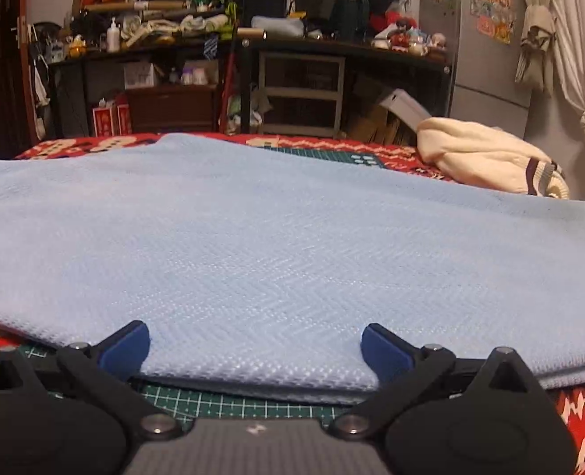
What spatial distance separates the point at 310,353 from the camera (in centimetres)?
14.4

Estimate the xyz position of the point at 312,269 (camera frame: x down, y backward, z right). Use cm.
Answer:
(2.0, -20.4, 1.3)

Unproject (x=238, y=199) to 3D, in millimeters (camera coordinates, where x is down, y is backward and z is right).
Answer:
(-32, -273, -44)

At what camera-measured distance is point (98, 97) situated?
67.36 inches

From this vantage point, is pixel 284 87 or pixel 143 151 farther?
pixel 284 87

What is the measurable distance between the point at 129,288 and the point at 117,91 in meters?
1.90

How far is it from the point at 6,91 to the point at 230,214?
2.33 metres

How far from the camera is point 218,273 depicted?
0.632ft

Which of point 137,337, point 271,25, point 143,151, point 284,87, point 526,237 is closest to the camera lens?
point 137,337

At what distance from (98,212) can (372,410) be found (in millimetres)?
258

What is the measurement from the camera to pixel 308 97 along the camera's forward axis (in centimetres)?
162.8

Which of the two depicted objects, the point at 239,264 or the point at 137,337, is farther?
the point at 239,264

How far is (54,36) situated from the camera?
1.33 meters

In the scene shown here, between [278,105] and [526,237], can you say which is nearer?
[526,237]

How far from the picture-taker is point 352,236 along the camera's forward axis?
24.2cm

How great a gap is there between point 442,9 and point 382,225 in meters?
1.60

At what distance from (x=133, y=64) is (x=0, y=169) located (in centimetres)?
141.5

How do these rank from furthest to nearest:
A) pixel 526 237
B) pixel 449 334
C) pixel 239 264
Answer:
pixel 526 237 → pixel 239 264 → pixel 449 334

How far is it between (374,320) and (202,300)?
0.303 feet

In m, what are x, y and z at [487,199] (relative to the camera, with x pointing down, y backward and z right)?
(-0.043, -0.313, 0.213)

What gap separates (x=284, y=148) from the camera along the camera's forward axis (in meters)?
0.47

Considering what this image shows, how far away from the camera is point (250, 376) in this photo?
129mm

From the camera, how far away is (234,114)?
1468 millimetres
